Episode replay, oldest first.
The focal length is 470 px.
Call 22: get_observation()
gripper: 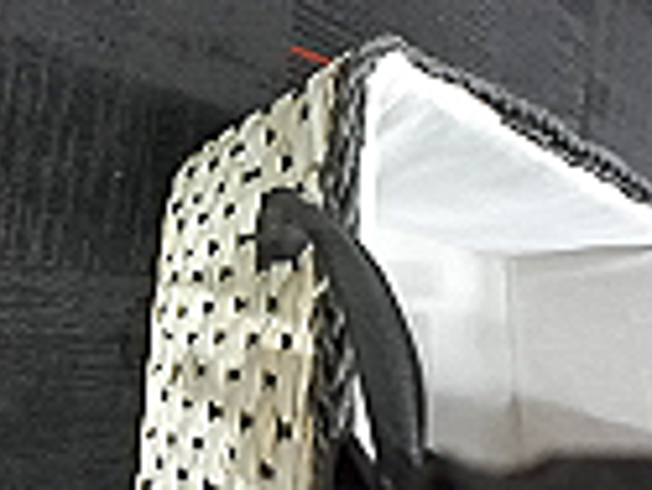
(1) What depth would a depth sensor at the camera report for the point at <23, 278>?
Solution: approx. 33.2 cm
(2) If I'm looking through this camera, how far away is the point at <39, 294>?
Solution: approx. 33.9 cm
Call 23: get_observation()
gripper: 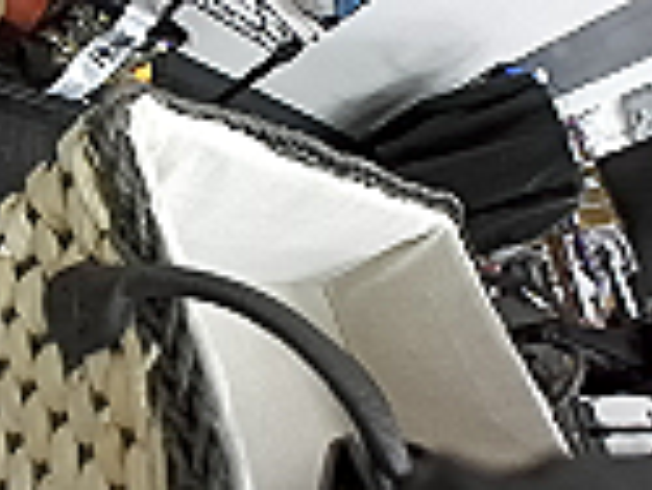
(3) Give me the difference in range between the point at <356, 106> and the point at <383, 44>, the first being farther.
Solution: approx. 33.5 cm
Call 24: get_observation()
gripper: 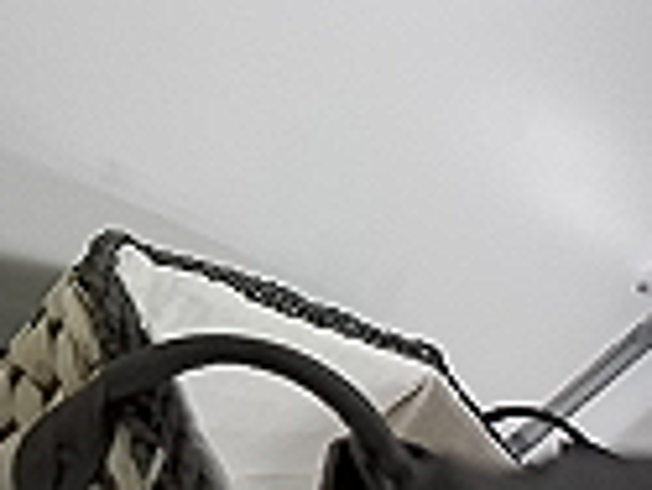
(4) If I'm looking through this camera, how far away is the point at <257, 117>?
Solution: approx. 35.0 cm
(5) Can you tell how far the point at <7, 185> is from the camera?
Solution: approx. 28.7 cm
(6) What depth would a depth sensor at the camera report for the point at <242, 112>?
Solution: approx. 34.2 cm
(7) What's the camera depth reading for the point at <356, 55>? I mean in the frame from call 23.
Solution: approx. 158.9 cm
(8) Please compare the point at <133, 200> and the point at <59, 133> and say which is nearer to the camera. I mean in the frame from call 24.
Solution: the point at <59, 133>
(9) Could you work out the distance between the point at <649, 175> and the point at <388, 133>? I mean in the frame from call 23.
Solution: approx. 105.3 cm
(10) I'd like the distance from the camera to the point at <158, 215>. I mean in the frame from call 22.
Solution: approx. 39.9 cm
